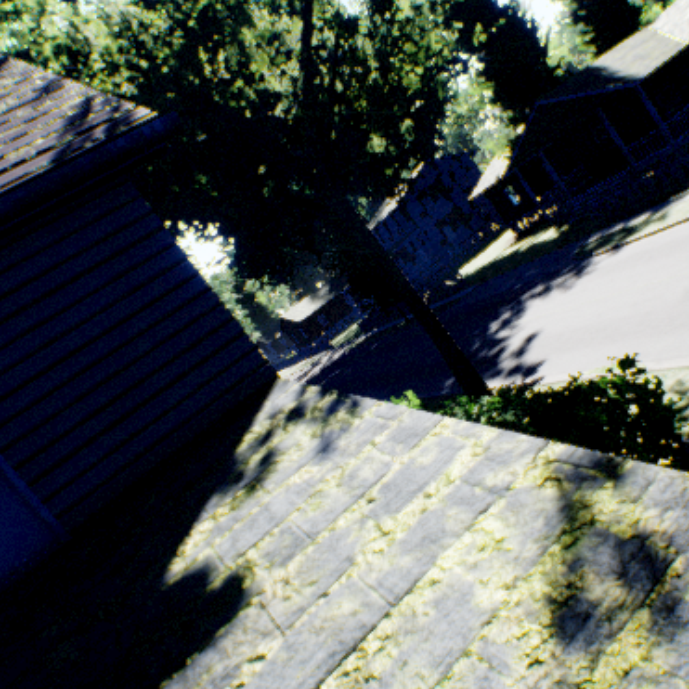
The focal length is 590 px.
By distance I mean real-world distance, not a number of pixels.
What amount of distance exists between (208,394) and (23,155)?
2615 mm

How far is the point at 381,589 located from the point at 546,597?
2.24ft

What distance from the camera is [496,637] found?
174cm

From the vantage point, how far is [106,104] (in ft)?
19.3

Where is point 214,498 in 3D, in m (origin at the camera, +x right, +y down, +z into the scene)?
(-0.82, 0.99, 3.94)

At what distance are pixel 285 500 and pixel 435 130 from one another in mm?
46967

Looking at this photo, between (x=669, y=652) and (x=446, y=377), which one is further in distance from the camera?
(x=446, y=377)

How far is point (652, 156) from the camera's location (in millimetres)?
27866

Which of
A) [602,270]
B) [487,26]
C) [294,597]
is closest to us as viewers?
[294,597]

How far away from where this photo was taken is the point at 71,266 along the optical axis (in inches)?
204

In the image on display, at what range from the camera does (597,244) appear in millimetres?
23570

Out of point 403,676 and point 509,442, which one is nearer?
point 403,676

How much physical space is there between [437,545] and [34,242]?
14.3 ft

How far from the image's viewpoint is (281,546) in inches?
115

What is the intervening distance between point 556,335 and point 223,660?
1615cm

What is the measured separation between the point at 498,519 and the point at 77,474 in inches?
154

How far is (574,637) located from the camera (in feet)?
5.22

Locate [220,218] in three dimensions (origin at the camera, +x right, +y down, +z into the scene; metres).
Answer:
(-8.54, -8.92, 42.70)

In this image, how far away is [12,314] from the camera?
501 centimetres

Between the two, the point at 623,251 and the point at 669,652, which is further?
the point at 623,251

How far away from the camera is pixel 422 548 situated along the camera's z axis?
229 centimetres

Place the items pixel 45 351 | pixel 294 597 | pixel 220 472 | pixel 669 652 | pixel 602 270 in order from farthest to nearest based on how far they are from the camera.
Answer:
pixel 602 270
pixel 45 351
pixel 220 472
pixel 294 597
pixel 669 652

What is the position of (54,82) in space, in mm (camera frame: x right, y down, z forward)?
(-3239, -2971, 7020)
